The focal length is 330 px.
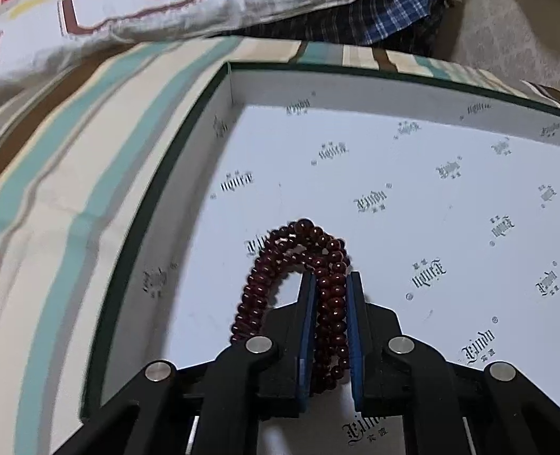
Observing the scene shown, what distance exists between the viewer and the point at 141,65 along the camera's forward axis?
0.284m

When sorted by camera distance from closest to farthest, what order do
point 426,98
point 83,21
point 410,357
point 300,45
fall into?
point 410,357 → point 426,98 → point 300,45 → point 83,21

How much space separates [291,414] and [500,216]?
16.1 cm

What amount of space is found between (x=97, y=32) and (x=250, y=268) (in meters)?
0.420

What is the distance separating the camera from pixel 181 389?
67 millimetres

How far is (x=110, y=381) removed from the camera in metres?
0.095

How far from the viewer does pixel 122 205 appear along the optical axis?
171 millimetres

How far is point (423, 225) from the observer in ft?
0.510

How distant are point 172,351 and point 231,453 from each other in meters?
0.087

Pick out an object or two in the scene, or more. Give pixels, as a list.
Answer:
- box (438, 77)
- bead strand (278, 284)

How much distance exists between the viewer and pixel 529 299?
0.412 feet

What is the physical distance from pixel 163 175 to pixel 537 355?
19.4cm

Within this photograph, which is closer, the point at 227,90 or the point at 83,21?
the point at 227,90

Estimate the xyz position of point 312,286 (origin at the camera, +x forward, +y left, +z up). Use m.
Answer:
(0.105, -0.010, -0.019)

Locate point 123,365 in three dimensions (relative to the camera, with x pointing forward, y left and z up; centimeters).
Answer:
(10.4, 6.0, -5.1)

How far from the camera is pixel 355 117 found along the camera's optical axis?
0.680ft

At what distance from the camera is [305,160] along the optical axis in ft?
0.606

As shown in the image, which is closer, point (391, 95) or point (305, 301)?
point (305, 301)
